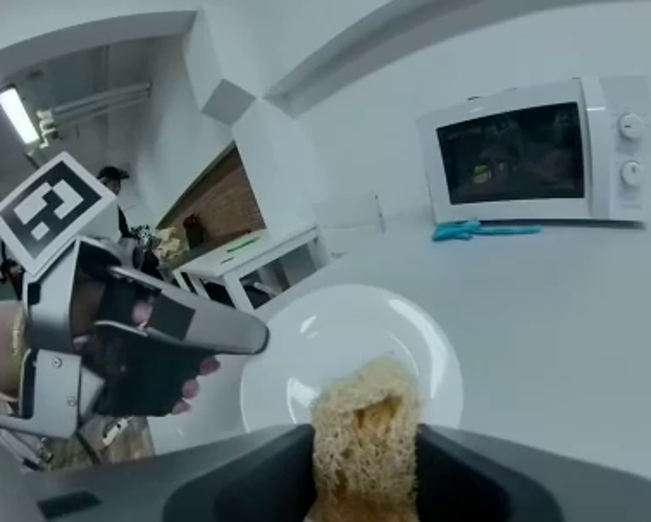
nearest to cam (the sponge near (364, 438)|pixel (486, 378)) = The sponge near (364, 438).
z offset pixel (224, 73) from pixel (588, 171) = 90.9 centimeters.
nearest pick (pixel (445, 90), the plate near (360, 345)) = The plate near (360, 345).
